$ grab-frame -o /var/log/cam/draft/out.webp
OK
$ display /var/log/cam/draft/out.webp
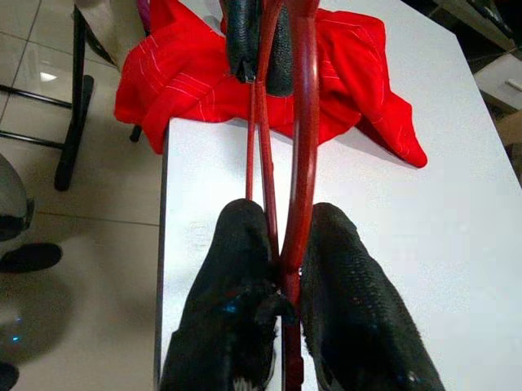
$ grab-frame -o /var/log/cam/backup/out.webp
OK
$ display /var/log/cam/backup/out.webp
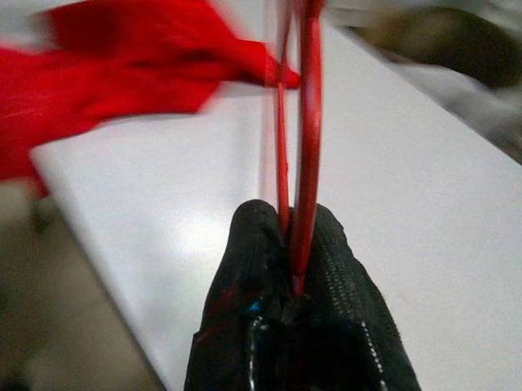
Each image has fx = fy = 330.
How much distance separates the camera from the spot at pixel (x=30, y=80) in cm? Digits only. 28.3
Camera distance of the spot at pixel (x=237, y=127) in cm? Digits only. 37.0
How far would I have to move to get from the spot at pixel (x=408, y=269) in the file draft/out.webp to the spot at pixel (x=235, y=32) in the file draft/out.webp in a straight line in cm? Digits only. 33.3
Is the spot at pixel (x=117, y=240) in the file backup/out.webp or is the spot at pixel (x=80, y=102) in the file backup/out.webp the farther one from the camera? spot at pixel (x=80, y=102) in the file backup/out.webp
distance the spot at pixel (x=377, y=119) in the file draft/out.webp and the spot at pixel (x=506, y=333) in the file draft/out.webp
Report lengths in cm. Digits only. 30.2
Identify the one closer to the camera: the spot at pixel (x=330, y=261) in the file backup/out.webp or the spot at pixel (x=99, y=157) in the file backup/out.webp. spot at pixel (x=330, y=261) in the file backup/out.webp
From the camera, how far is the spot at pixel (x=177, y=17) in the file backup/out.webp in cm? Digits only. 35.1
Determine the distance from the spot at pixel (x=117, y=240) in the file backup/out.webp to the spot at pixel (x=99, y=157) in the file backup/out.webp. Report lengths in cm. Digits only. 8.8
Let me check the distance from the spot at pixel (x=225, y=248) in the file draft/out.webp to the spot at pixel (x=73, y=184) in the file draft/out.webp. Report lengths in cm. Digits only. 93.2
